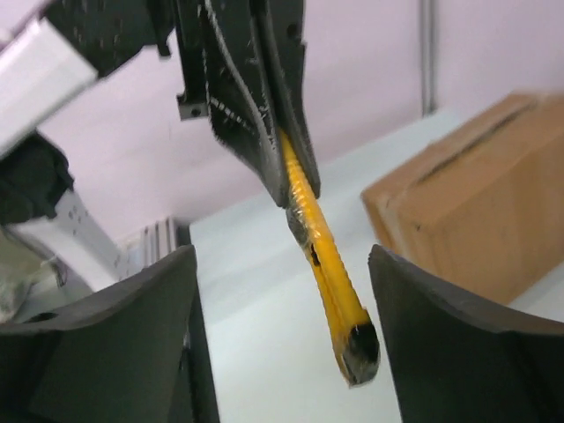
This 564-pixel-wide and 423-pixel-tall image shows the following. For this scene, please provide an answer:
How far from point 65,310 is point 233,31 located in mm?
149

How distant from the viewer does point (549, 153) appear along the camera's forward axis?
40.1 cm

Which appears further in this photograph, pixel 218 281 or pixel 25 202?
pixel 218 281

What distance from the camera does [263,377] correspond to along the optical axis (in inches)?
21.33

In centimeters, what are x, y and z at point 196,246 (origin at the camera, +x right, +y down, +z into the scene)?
(-20.7, 7.6, 80.1)

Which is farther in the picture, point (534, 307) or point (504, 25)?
point (504, 25)

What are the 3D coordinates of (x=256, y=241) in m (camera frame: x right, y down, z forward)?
(-0.065, 0.061, 0.752)

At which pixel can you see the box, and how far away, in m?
[467, 194], 0.383 m

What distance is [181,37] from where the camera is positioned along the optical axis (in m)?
0.194

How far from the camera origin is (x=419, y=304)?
0.303 feet

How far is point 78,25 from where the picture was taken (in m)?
0.249

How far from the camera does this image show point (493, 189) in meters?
0.387

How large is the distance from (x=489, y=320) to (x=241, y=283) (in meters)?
0.639

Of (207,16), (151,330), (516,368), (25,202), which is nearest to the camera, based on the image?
(516,368)

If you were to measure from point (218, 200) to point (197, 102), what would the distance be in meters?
0.689

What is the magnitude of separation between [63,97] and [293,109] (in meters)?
0.230

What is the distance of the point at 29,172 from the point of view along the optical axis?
383mm

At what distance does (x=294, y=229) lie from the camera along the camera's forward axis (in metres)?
0.172
